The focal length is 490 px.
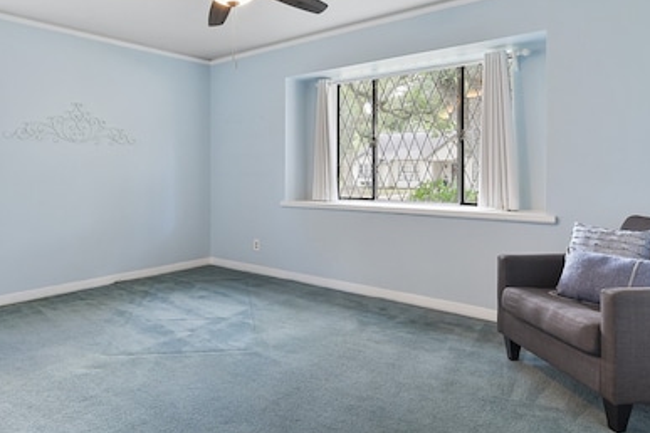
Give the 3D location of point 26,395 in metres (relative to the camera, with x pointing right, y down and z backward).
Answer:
(-1.53, 0.91, -2.47)

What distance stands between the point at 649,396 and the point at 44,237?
439cm

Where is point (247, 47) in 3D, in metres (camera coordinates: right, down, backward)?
(-0.85, -1.84, -5.15)

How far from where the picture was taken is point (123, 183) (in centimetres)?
489

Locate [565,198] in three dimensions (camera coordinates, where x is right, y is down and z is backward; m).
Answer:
(1.62, -0.14, -3.62)

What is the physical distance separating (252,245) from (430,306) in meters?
2.11

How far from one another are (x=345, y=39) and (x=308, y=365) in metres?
3.00

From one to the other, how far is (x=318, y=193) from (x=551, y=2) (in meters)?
2.64

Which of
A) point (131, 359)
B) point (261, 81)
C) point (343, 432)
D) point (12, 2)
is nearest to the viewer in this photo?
point (343, 432)

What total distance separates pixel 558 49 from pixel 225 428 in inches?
127

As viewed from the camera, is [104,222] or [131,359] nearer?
[131,359]

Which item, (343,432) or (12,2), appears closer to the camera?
(343,432)

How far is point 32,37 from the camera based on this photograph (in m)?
4.00

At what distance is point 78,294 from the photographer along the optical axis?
4.39m

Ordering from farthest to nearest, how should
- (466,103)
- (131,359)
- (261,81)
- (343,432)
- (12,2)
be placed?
(261,81), (466,103), (12,2), (131,359), (343,432)

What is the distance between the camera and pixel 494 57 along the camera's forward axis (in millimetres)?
3950

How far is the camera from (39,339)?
3.23 meters

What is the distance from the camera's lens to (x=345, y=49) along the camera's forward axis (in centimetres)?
460

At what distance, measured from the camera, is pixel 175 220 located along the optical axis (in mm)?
5451

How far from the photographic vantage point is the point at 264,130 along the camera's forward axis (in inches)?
208

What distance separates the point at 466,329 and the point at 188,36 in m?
3.56

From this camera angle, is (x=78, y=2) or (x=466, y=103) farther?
(x=466, y=103)

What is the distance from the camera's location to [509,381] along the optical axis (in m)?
2.88
